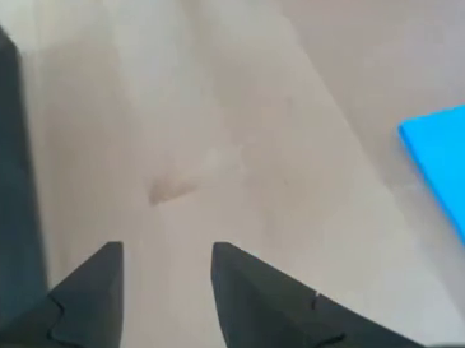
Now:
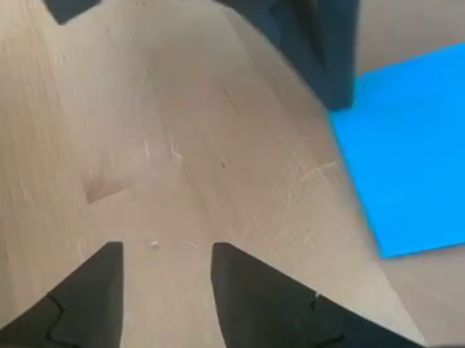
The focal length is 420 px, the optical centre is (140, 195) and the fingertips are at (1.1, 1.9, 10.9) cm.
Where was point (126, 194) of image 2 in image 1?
[191, 196]
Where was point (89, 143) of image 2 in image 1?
[155, 146]
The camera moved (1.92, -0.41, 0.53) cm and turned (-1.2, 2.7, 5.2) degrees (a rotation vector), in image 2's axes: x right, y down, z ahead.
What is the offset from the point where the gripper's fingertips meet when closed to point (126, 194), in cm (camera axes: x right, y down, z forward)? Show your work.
Match in image 1: (191, 196)
Lens distortion: small
With the camera's turn undone = (191, 196) rotated by (1.2, -2.7, -5.2) degrees = (171, 184)
Parallax in x = 171 - 126 = 45 px
Pixels from centre = 171 - 140 = 31 px
Depth = (focal length * move right - pixels from centre * move ahead) / parallax = (420 * 1.92 - 31 * 0.53) / 45 = (806.4 - 16.43) / 45 = 789.97 / 45 = 17.6 cm
Right of the camera = (x - centre x) * depth / focal length = (126 - 140) * 17.6 / 420 = -0.6 cm
Down from the camera = (y - centre y) * depth / focal length = (194 - 195) * 17.6 / 420 = 0.0 cm
From the fingertips = (right, down, depth) - fingertips = (-0.6, 0.0, 17.6) - (1.1, 1.9, 10.9) = (-1.7, -1.9, 6.7) cm
If I closed now, would that point be between the fingertips? no
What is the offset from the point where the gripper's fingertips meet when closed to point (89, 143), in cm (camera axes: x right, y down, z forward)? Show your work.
Match in image 1: (155, 146)
Lens distortion: small
With the camera's turn undone = (155, 146) rotated by (1.2, -2.7, -5.2) degrees = (130, 137)
Parallax in x = 130 - 89 = 41 px
Pixels from centre = 130 - 140 = -10 px
Depth = (focal length * move right - pixels from centre * move ahead) / parallax = (420 * 1.92 - (-10) * 0.53) / 41 = (806.4 - (-5.3)) / 41 = 811.7 / 41 = 19.8 cm
Right of the camera = (x - centre x) * depth / focal length = (89 - 140) * 19.8 / 420 = -2.4 cm
Down from the camera = (y - centre y) * depth / focal length = (143 - 195) * 19.8 / 420 = -2.5 cm
From the fingertips = (right, down, depth) - fingertips = (-2.4, -2.5, 19.8) - (1.1, 1.9, 10.9) = (-3.5, -4.4, 8.9) cm
If I closed now, would that point be between the fingertips? no
